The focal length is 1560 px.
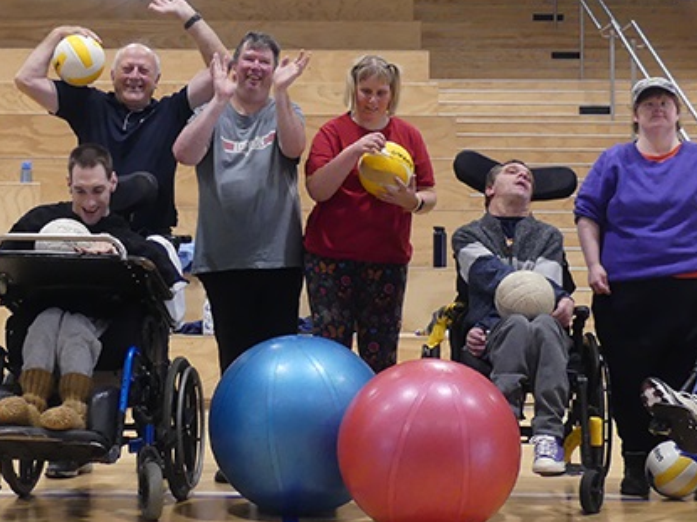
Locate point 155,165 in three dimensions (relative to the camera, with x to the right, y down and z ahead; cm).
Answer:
(-59, -29, 473)

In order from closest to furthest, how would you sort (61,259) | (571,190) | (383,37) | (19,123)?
1. (61,259)
2. (571,190)
3. (19,123)
4. (383,37)

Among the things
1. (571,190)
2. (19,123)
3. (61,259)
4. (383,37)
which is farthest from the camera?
(383,37)

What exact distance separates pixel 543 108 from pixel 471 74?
1.33m

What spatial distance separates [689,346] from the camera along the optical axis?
466 centimetres

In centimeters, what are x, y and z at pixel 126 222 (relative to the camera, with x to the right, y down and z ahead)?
(-64, -11, 450)

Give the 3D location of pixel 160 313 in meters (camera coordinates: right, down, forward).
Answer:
(-0.53, 0.15, 4.41)

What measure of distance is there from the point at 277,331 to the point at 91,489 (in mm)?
784

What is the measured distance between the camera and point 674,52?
13004 millimetres

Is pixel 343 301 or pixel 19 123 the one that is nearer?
pixel 343 301

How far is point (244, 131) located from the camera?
4.65m

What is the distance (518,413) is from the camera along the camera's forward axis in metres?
4.37

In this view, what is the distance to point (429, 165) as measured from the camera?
479 cm

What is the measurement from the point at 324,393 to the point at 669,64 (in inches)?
361

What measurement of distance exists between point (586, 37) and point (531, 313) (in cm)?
940

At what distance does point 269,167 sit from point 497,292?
2.52ft

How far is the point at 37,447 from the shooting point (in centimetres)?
393

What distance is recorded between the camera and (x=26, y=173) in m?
8.21

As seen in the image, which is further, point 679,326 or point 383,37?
point 383,37

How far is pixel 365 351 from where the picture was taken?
15.4 ft

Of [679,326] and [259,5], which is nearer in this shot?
[679,326]

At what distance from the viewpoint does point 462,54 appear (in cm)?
1311

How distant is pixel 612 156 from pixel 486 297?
1.97 ft
